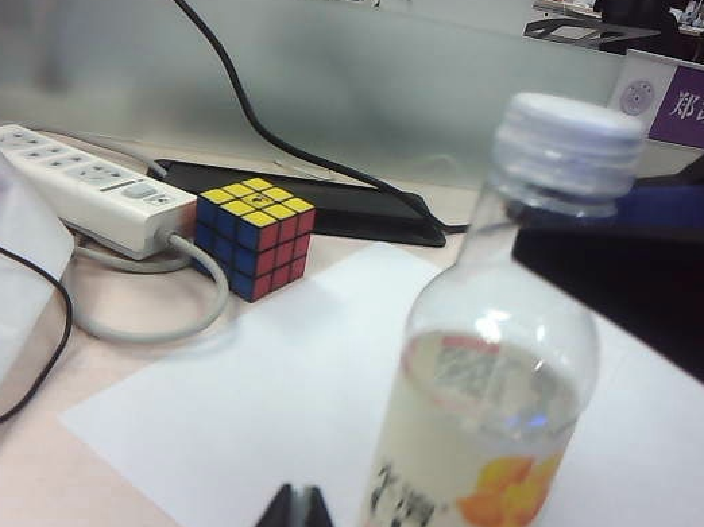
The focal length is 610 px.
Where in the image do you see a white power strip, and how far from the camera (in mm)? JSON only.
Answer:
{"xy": [89, 189], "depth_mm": 412}

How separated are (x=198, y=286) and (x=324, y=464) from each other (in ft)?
0.54

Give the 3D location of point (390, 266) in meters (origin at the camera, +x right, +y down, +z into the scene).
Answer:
(0.031, 0.002, 0.488)

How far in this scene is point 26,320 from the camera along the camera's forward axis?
1.018 feet

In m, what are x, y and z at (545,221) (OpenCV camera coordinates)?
(0.049, -0.011, 0.153)

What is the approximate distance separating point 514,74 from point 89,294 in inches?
17.77

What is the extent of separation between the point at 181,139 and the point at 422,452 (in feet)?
1.69

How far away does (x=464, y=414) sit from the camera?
0.522 feet

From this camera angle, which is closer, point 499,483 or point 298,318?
point 499,483

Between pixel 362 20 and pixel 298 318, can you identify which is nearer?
pixel 298 318

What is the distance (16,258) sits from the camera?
324 millimetres

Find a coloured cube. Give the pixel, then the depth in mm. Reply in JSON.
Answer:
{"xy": [255, 236], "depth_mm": 384}

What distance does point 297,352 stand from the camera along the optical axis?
14.69 inches

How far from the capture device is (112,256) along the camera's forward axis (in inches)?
16.44

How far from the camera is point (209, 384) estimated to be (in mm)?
336

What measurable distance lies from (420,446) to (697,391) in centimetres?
33.1

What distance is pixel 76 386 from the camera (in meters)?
0.32

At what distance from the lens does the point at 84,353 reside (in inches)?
13.27

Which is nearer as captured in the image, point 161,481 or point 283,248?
point 161,481
